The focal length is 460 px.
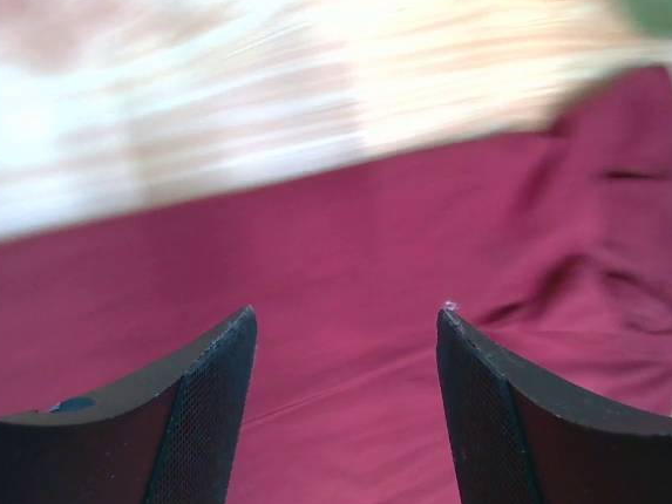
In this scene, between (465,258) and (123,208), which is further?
(465,258)

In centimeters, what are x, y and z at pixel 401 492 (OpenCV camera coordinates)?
(4.5, 16.6, 31.0)

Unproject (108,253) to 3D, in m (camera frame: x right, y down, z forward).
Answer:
(-0.109, 0.001, 0.222)

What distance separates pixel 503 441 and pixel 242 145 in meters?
0.20

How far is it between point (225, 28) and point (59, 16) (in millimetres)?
71

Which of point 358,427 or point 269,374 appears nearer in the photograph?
point 269,374

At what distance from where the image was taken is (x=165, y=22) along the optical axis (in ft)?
0.71

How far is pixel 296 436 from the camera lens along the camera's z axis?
0.27 m

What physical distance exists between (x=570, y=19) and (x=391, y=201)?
182 millimetres

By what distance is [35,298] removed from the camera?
0.21m

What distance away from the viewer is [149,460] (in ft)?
0.23

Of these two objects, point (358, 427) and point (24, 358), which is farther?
point (358, 427)

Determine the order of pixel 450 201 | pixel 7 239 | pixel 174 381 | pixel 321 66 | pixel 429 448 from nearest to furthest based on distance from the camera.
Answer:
pixel 174 381 < pixel 7 239 < pixel 321 66 < pixel 450 201 < pixel 429 448

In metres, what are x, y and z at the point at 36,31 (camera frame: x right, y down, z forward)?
(-0.128, -0.095, 0.199)

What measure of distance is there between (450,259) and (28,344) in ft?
0.77

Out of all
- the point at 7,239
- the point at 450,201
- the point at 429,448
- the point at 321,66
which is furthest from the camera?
the point at 429,448

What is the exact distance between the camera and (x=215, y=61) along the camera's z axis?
0.745 feet

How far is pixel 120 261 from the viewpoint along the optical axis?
22.5 centimetres

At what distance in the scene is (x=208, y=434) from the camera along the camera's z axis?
0.325ft

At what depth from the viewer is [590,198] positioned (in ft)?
1.00

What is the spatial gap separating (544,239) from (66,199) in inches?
10.89

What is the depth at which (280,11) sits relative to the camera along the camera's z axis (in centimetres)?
23.5

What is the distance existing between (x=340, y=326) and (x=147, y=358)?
4.22 inches
